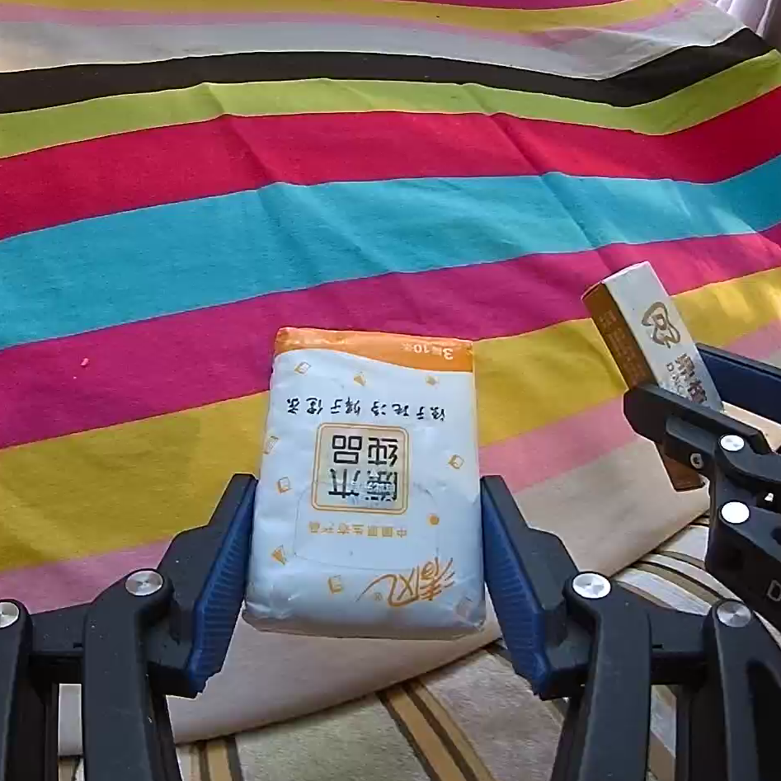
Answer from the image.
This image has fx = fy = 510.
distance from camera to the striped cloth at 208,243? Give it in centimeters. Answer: around 21.4 cm
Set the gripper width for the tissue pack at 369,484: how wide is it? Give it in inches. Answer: around 1.9 in
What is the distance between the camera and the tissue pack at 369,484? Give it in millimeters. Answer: around 104 mm
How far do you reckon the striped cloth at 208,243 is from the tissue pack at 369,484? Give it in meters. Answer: around 0.151 m
